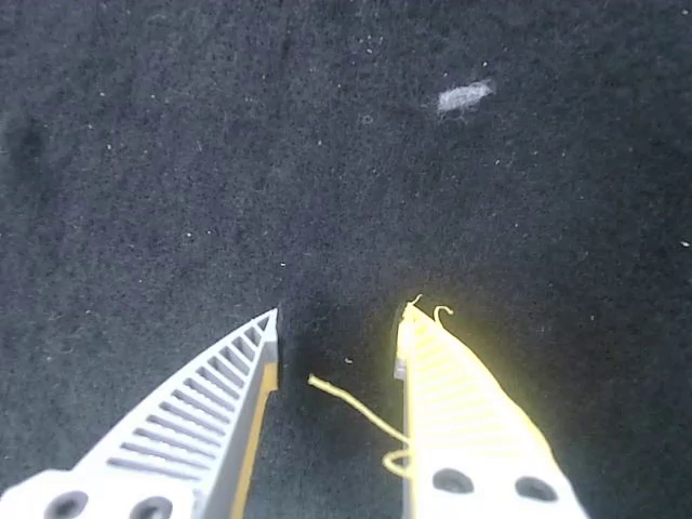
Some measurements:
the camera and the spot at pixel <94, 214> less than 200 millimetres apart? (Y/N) Y
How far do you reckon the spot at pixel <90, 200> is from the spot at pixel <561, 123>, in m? Roughly 0.133 metres in a straight line.
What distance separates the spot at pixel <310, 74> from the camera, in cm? Estimated at 13.8 centimetres.
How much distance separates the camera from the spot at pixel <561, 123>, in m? Depth: 0.132 metres.
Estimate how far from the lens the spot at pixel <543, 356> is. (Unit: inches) It's roughly 5.1 inches from the lens.
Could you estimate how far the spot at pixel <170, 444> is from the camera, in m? About 0.084 metres.
